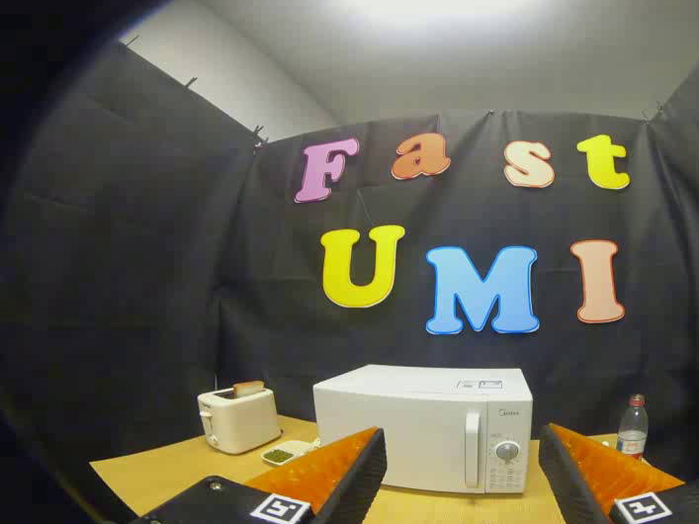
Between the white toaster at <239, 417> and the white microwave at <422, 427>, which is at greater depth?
The white toaster.
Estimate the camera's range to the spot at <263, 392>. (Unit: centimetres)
78.7 cm.
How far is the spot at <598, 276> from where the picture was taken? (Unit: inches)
29.4 in.
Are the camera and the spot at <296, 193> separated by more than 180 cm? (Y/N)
N.
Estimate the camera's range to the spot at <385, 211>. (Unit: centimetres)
112.9 cm.
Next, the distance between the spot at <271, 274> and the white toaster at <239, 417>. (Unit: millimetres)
655 mm.
